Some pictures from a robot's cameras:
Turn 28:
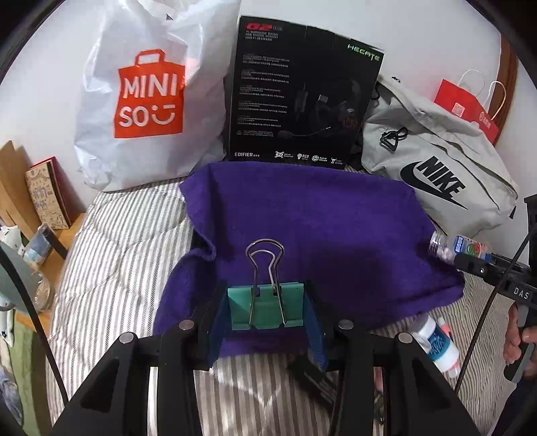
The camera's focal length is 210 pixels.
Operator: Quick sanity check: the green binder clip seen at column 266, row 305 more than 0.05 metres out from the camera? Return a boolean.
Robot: true
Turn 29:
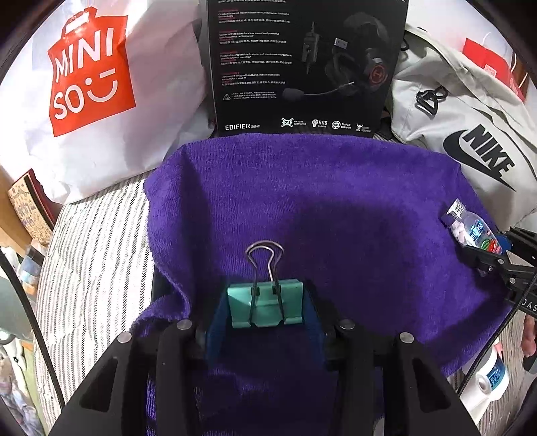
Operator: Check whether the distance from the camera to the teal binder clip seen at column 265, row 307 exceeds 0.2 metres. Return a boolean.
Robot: false
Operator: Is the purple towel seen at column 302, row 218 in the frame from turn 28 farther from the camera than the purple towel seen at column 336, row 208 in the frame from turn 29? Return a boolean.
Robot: true
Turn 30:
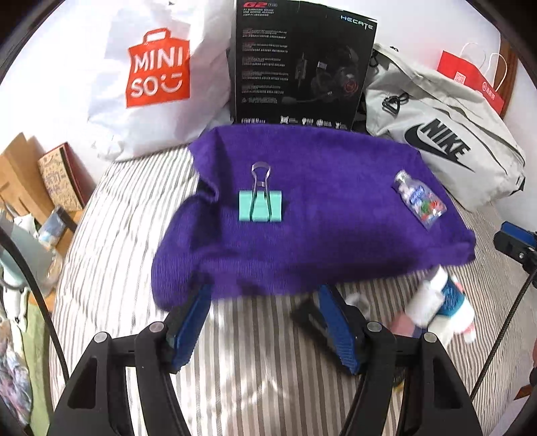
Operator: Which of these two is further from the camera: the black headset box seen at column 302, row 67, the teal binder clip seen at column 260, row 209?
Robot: black headset box
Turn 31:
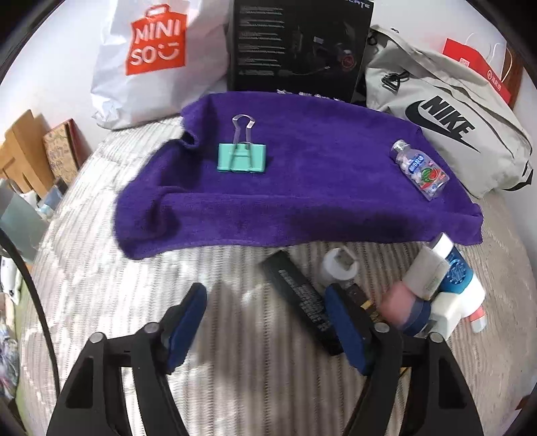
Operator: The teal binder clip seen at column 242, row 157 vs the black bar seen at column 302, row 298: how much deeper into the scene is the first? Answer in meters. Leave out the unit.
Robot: 0.060
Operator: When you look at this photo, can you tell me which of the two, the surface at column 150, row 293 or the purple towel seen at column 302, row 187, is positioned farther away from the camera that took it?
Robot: purple towel seen at column 302, row 187
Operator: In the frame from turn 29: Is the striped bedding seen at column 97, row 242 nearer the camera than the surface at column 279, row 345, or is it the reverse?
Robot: surface at column 279, row 345
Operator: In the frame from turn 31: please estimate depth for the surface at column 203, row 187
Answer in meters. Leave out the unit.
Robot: 0.171
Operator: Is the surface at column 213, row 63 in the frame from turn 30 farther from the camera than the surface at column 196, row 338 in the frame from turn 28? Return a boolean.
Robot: true
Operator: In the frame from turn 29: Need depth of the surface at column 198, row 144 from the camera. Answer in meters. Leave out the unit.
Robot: 0.157
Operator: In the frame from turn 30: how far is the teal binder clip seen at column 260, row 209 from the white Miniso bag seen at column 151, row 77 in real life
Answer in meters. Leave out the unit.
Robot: 0.208
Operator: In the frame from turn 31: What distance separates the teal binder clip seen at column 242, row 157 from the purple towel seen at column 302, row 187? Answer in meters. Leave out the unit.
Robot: 0.061
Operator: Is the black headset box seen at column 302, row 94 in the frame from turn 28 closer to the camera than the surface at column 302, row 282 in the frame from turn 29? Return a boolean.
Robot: false
